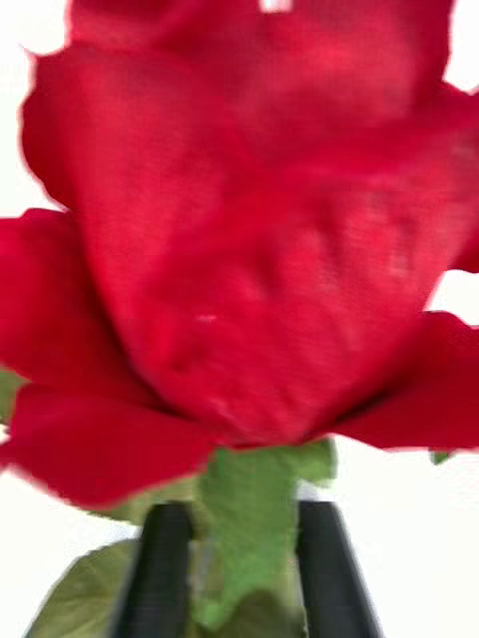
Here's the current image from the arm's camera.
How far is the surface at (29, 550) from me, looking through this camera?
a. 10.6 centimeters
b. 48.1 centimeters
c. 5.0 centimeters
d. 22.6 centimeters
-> a. 10.6 centimeters
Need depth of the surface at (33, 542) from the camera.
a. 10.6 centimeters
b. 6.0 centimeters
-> a. 10.6 centimeters
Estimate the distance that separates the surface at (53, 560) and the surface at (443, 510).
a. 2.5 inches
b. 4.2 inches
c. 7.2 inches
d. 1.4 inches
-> b. 4.2 inches
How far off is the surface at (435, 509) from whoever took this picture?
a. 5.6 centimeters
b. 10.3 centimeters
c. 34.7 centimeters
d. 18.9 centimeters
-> b. 10.3 centimeters
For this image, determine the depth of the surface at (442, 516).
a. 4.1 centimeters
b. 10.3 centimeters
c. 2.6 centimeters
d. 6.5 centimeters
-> b. 10.3 centimeters
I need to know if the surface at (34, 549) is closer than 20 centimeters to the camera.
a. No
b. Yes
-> b. Yes
